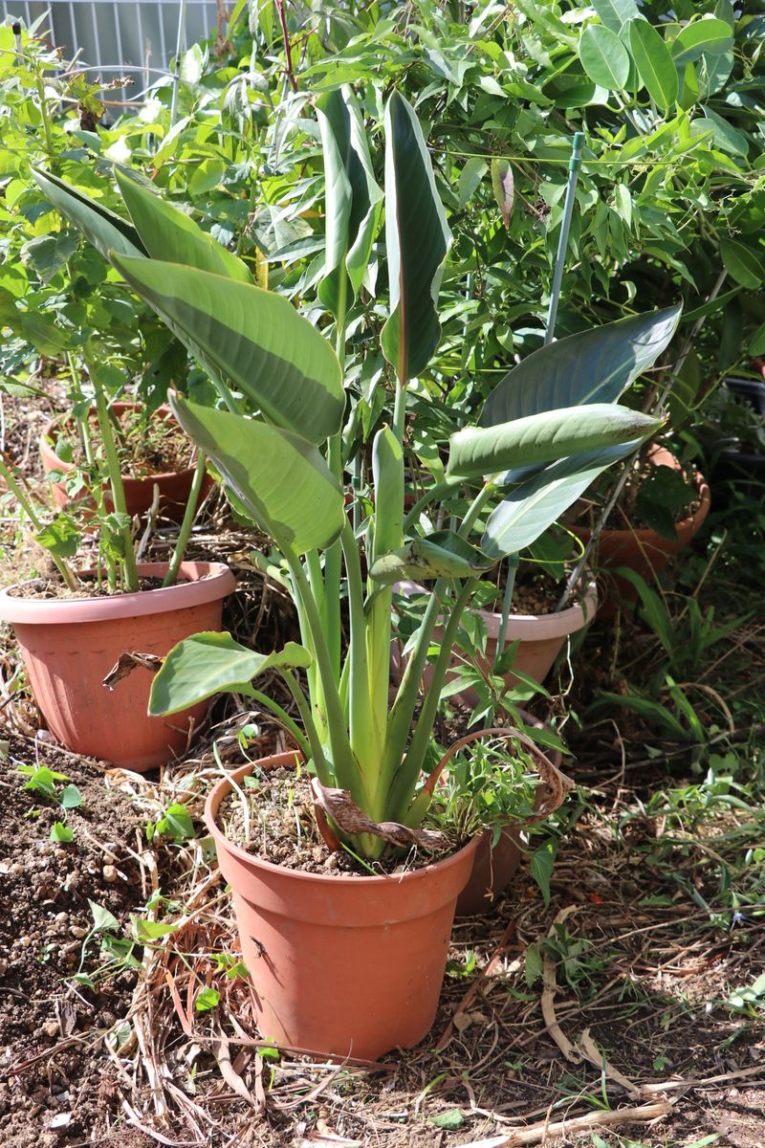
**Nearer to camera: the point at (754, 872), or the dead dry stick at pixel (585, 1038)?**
The dead dry stick at pixel (585, 1038)

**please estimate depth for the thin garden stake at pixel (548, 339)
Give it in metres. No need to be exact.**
1.8 m

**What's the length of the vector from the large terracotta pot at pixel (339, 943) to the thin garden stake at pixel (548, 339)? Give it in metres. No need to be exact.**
0.7 m

